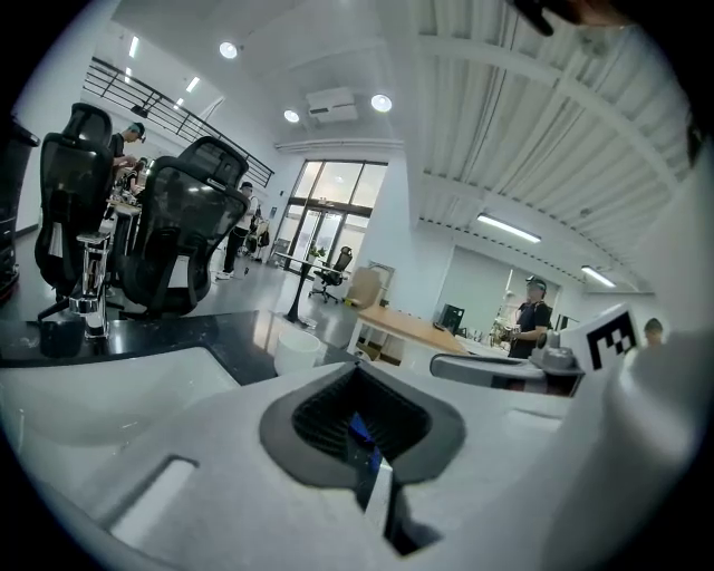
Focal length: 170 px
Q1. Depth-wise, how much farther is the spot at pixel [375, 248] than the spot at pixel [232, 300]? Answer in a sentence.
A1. The distance from the camera to the spot at pixel [375, 248] minus the distance to the spot at pixel [232, 300] comes out to 2.65 m.

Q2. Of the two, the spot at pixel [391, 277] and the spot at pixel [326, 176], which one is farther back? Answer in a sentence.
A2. Of the spot at pixel [391, 277] and the spot at pixel [326, 176], the one farther from the camera is the spot at pixel [326, 176].

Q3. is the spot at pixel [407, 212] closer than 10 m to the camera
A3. Yes

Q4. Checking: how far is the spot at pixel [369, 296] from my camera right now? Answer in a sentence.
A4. The estimated depth of the spot at pixel [369, 296] from the camera is 4.24 m.

